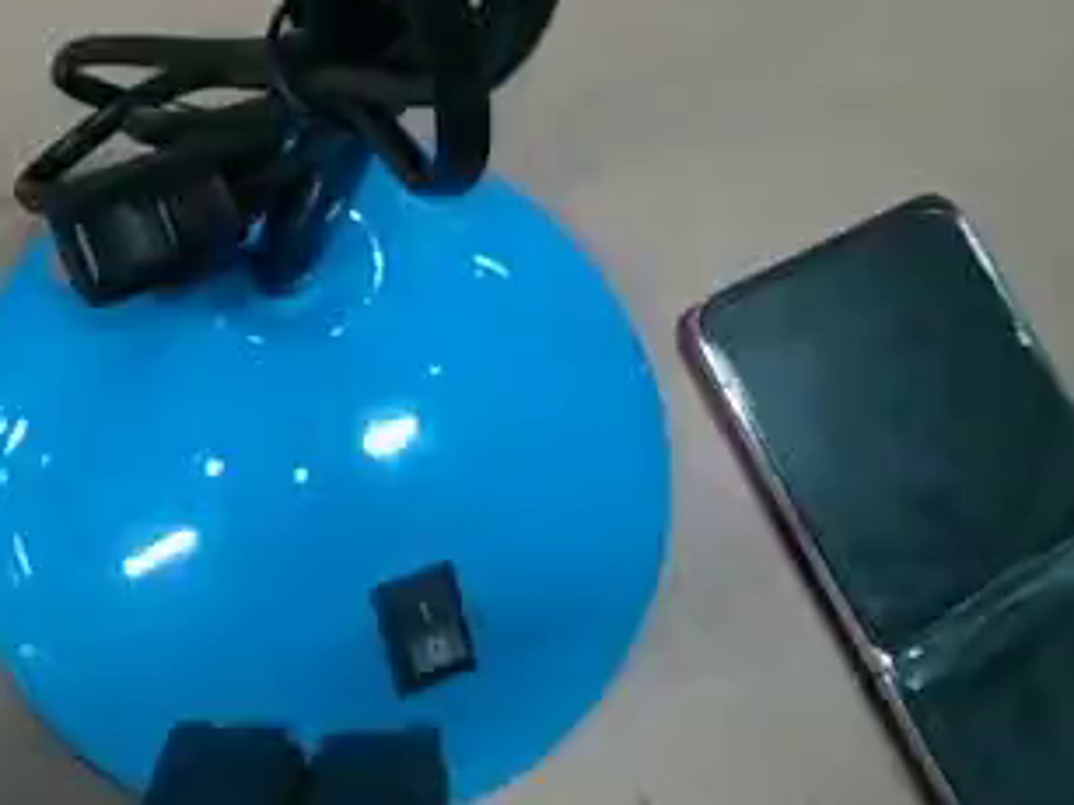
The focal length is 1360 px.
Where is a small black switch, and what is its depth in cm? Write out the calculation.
Position in the image: (421, 631)
Edge pixels: (409, 575), (441, 679)
Apparent size = √((441 - 409)² + (679 - 575)²) = 109 px
Actual size ≈ 1.8 cm
Distance from the camera = focal length × actual size / apparent size = 1360 × 1.8 / 109 = 22.5 cm
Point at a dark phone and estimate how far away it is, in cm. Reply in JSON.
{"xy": [1009, 614], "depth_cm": 28.1}
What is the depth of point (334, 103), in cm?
16.4
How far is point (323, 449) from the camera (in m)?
0.261
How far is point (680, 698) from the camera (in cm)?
27.1
